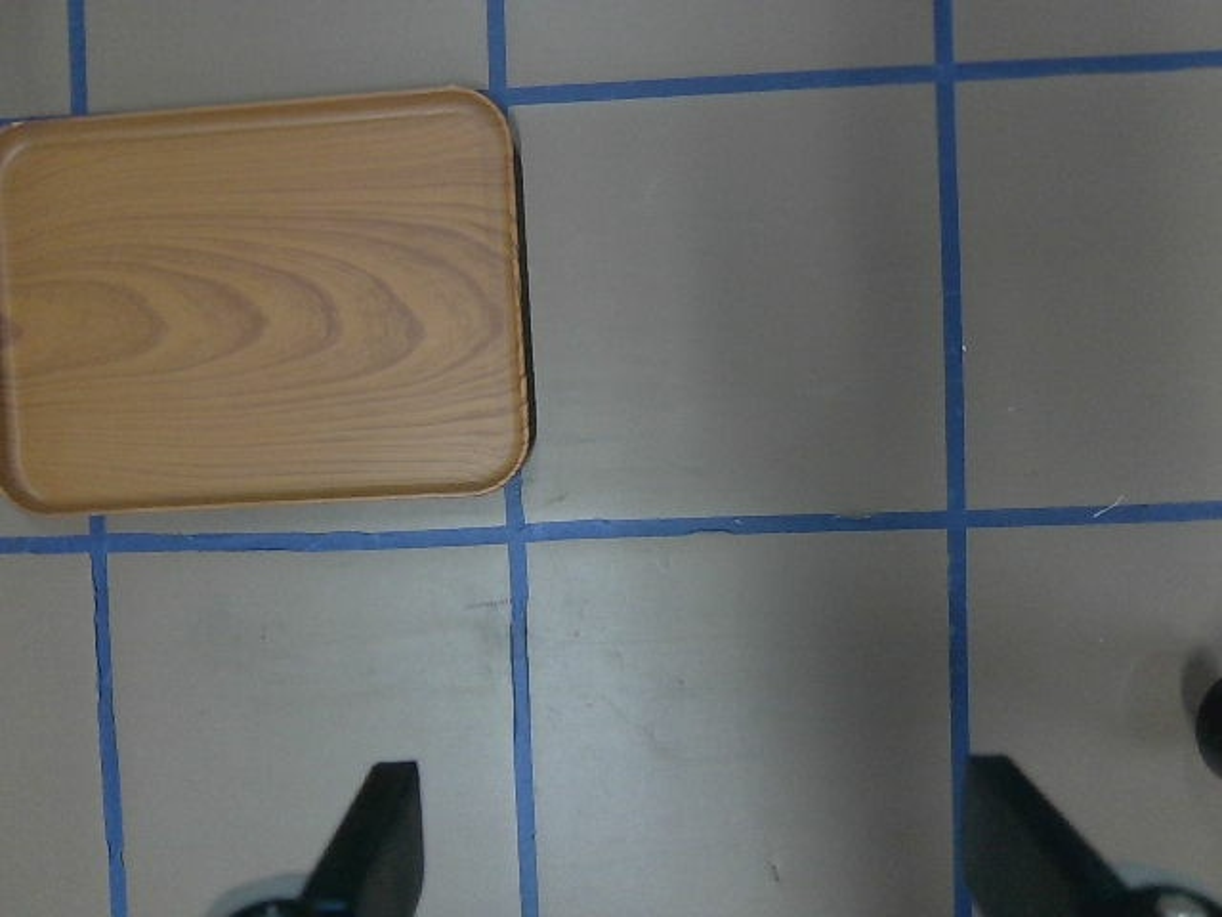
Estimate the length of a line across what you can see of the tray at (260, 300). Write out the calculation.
True size: about 22.0 cm
Edge pixels: (248, 105), (267, 501)
Size in pixels = sqrt((267 - 248)^2 + (501 - 105)^2) = 396 px
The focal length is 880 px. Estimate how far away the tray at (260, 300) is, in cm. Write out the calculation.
Depth = focal length * true size / size in pixels = 880 * 22.0 / 396 = 48.9 cm
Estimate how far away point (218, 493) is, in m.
0.50
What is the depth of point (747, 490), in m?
0.49
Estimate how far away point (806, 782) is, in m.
0.49
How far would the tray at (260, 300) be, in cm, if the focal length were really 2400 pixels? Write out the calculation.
Depth = focal length * true size / size in pixels = 2400 * 22.0 / 396 = 133.3 cm
